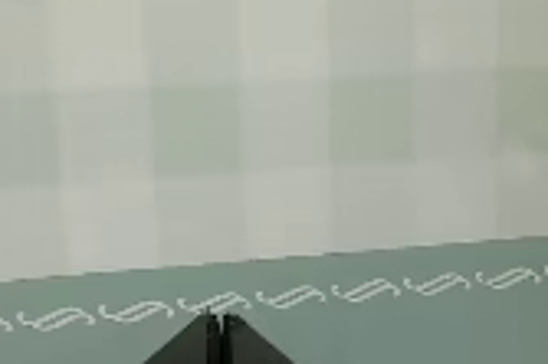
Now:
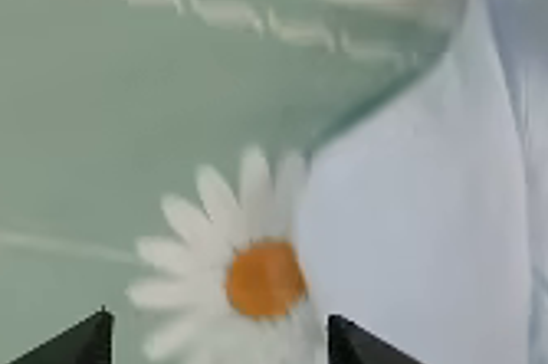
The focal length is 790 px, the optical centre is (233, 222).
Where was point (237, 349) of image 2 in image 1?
out of view
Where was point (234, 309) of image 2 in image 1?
out of view
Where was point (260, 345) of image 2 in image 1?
out of view
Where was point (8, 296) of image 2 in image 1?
out of view
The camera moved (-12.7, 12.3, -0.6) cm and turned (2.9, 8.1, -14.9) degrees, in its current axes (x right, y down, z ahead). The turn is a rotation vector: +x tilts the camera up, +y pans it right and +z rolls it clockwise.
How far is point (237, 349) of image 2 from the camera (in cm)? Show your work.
Match in image 1: out of view, so can't triangulate
Depth by eye ≈ 35.2 cm
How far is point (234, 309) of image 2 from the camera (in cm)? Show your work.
Match in image 1: out of view, so can't triangulate
Depth by eye ≈ 34.9 cm
